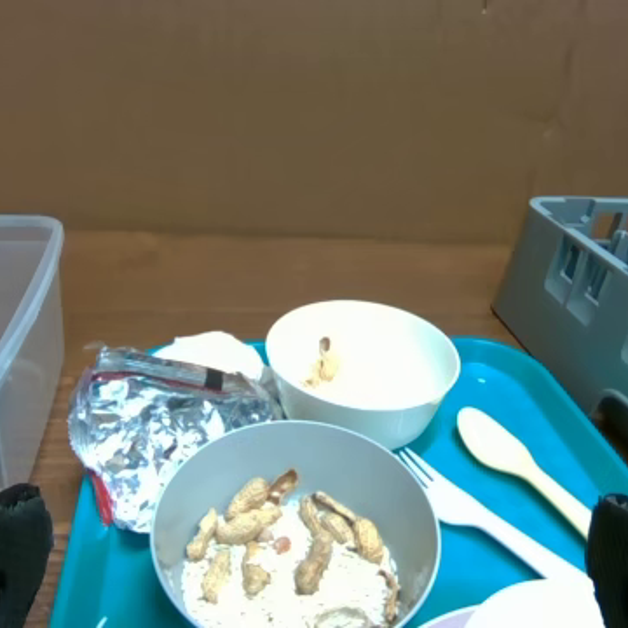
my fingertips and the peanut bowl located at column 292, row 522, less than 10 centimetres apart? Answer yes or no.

No.

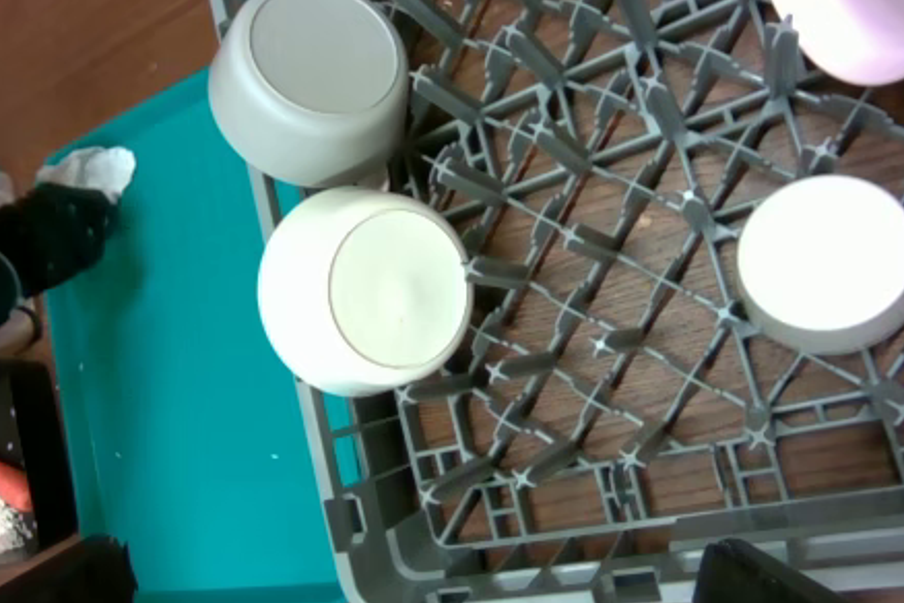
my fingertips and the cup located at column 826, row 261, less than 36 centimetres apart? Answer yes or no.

Yes.

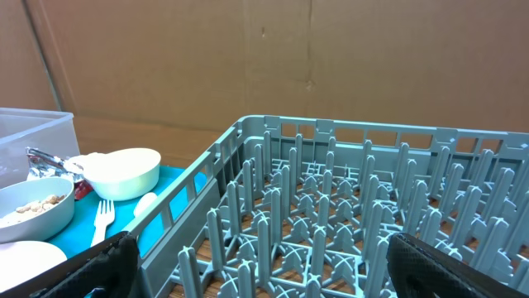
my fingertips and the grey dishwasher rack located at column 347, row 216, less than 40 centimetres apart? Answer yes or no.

Yes.

